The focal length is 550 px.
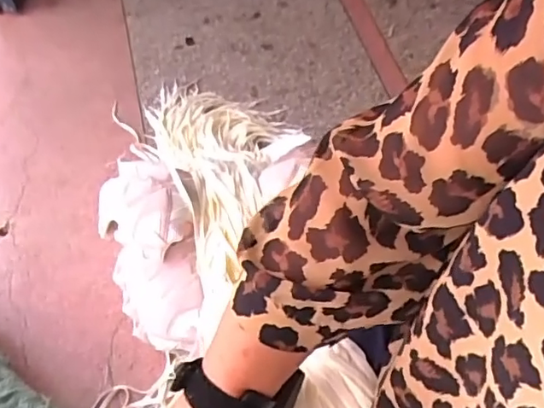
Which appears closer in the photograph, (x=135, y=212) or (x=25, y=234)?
(x=135, y=212)

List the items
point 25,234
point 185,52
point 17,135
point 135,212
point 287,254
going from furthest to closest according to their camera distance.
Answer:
point 185,52, point 17,135, point 25,234, point 135,212, point 287,254

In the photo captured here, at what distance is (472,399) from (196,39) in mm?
1240

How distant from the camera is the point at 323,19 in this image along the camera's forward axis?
56.73 inches

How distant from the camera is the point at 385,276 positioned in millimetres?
325

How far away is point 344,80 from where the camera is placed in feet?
4.29

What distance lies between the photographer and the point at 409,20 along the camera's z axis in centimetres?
143.3

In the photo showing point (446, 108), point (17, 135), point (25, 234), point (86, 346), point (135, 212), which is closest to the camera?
point (446, 108)

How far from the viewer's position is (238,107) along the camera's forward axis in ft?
3.97

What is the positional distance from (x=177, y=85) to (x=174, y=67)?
6.7 centimetres

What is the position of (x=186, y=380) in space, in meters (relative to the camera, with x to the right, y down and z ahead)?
(-0.053, 0.110, 0.342)

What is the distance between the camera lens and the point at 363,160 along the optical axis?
292mm

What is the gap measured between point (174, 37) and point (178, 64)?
0.415 ft

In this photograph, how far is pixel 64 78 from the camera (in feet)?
4.26

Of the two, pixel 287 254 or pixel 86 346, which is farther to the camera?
pixel 86 346

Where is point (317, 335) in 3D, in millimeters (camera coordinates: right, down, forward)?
(27, 78, 325)

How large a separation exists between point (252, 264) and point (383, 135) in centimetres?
10.6

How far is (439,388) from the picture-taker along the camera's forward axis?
306 mm

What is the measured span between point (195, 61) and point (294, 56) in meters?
0.24

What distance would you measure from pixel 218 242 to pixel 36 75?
757 mm

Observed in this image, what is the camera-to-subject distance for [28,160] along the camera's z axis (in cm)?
111.3

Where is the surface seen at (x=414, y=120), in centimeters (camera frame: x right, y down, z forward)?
(6.9, -4.0, 26.5)

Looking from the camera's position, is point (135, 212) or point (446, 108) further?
point (135, 212)
